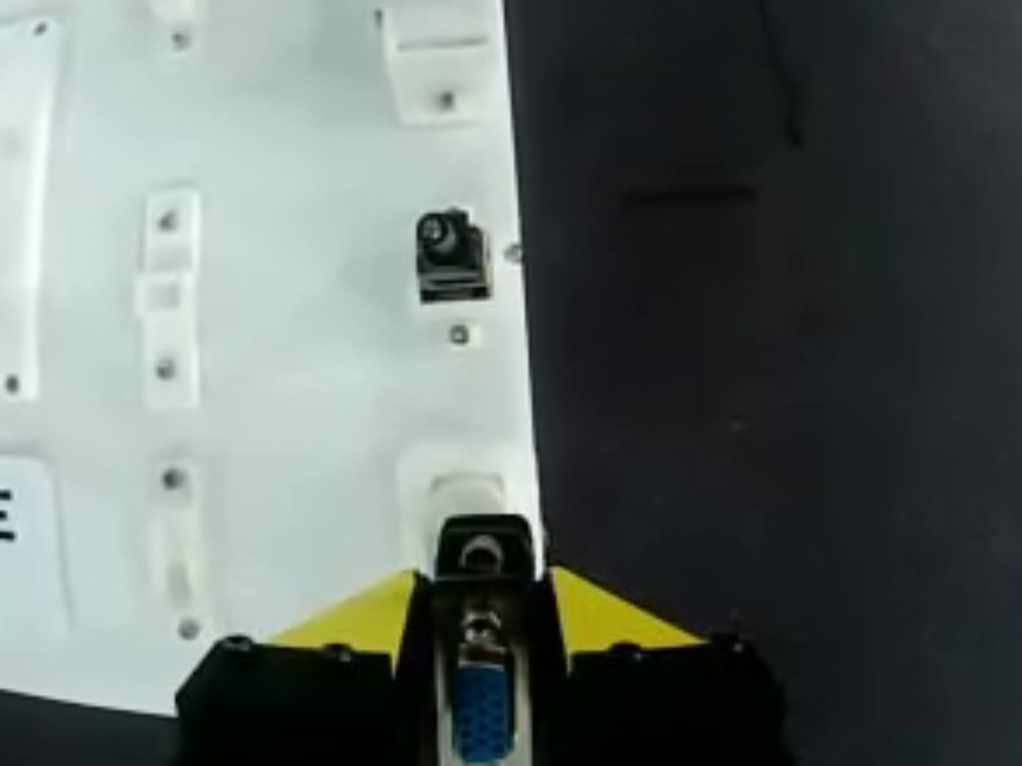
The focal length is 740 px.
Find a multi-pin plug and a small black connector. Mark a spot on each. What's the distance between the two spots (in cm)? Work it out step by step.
Multi-pin plug: at (477, 715), depth ~ 9.6 cm
Small black connector: at (446, 253), depth ~ 16.4 cm
Gap across the image ~ 7.2 cm
Depth gap = 16.4 - 9.6 = 6.8 cm
Straight-line distance = sqrt(gap across the image**2 + depth gap**2) = sqrt(7.2**2 + 6.8**2) = 9.9 cm
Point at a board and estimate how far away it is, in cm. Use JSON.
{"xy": [316, 92], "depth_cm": 19.2}
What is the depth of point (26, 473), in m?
0.17
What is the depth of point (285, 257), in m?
0.19
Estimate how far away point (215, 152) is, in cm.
18.9
